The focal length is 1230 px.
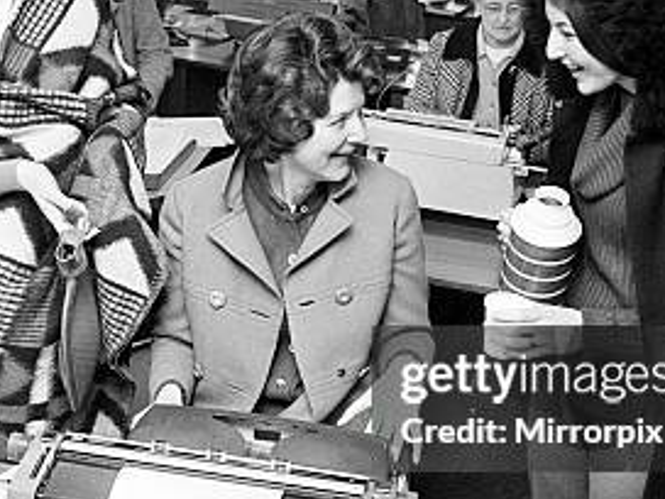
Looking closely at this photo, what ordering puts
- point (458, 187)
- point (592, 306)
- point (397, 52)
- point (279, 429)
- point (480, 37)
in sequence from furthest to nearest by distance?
1. point (397, 52)
2. point (480, 37)
3. point (458, 187)
4. point (592, 306)
5. point (279, 429)

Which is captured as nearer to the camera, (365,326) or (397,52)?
(365,326)

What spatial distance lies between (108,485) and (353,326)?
729 mm

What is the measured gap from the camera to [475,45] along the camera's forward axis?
3345mm

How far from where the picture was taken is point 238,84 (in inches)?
79.2

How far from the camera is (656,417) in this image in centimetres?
205

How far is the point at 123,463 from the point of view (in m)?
1.44

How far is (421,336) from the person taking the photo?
2108 millimetres

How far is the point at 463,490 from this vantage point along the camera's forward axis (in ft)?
10.7

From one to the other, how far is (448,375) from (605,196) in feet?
1.52

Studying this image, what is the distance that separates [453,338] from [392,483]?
33.5 inches

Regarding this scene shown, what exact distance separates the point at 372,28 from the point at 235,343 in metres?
3.07

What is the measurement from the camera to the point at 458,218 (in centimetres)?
283

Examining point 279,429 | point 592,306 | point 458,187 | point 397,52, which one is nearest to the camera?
point 279,429

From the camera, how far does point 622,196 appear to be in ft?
6.36

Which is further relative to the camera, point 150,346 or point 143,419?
point 150,346

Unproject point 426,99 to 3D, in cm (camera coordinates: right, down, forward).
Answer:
(25, -41, 335)

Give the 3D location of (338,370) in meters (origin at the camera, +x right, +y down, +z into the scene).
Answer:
(0.01, 0.20, 2.06)

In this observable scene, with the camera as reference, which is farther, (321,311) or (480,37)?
(480,37)

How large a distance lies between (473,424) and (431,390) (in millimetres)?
736

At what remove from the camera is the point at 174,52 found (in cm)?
451

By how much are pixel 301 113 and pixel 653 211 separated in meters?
0.56

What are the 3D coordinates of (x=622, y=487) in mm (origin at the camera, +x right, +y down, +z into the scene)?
(478, 395, 2083)
